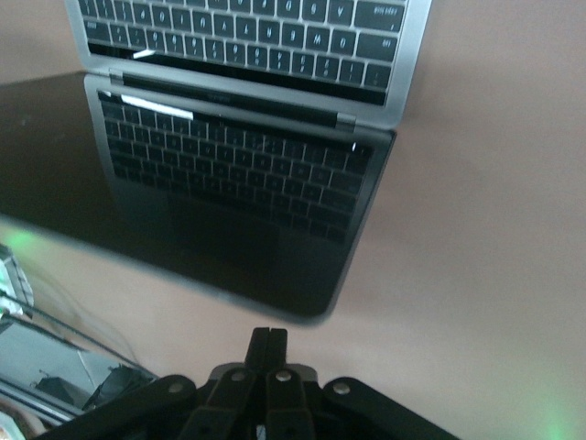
**From the camera, how far is the screen near (229, 212)? Report lengths in mm. Roughly is fine.**
About 157 mm.

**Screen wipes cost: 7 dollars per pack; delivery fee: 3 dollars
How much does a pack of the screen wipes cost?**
7 dollars

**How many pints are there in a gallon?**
8 pints

**between the surface at (450, 291) and the surface at (341, 71) which is further from camera**
The surface at (450, 291).

**How distant is the screen near (229, 212) from the surface at (112, 148)? Report lengths in mm. Roughly is fine.**
About 97 mm.

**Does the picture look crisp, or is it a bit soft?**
A bit soft and grainy

**depth of the surface at (237, 130)
Report lengths in mm. Roughly is fine.**
About 250 mm.

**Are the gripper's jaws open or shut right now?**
The gripper looks closed, with its black tips together.

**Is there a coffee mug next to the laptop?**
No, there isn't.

